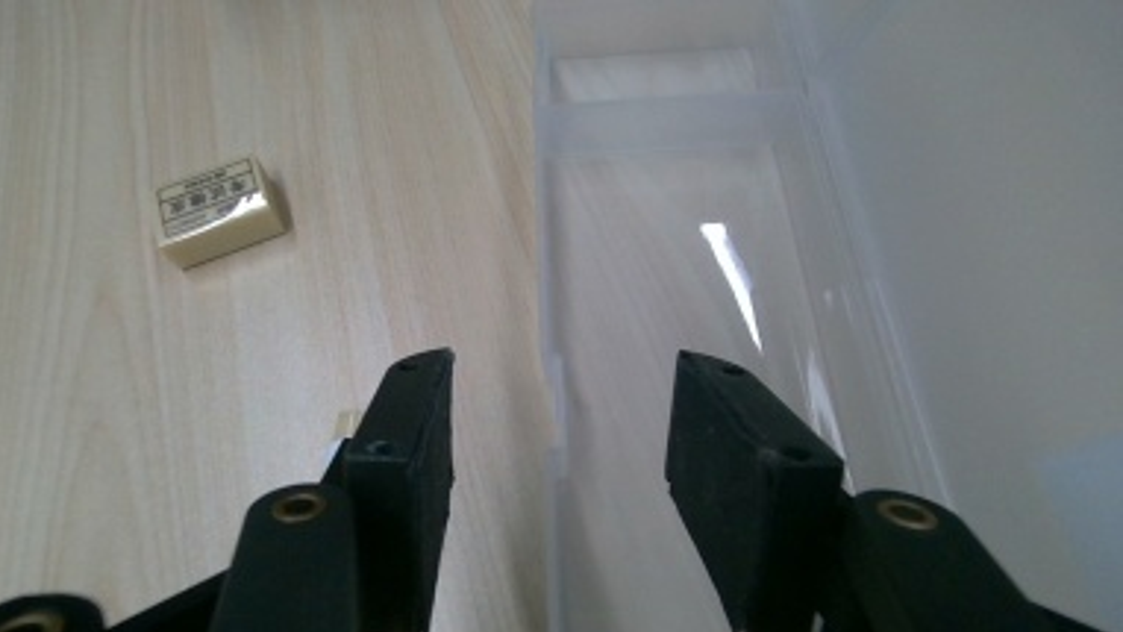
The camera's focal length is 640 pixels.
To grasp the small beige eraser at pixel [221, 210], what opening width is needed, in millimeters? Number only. 33
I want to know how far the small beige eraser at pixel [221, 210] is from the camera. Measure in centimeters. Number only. 17.5
